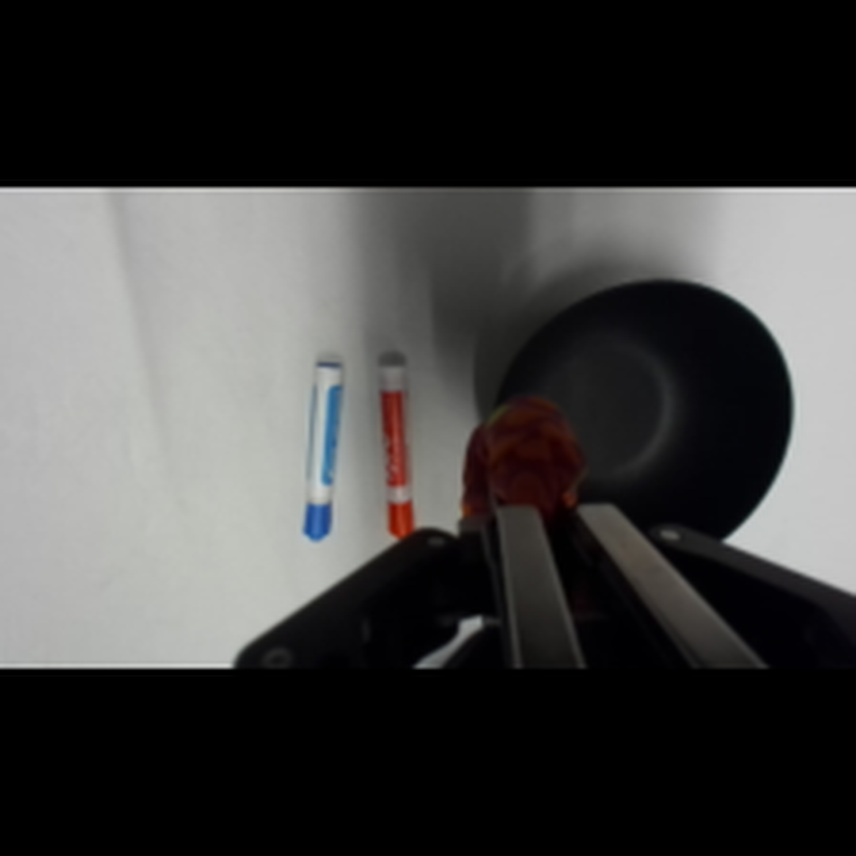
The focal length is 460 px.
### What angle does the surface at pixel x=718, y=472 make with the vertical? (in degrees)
26

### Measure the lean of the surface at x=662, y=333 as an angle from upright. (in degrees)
31

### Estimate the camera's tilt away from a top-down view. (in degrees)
14

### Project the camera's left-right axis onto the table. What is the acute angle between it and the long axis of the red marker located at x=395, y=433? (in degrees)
86

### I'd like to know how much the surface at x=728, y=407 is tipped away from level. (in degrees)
63

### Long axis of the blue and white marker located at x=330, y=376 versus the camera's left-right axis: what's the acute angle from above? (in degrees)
82

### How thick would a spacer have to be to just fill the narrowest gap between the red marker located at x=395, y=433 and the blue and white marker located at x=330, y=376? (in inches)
1.0

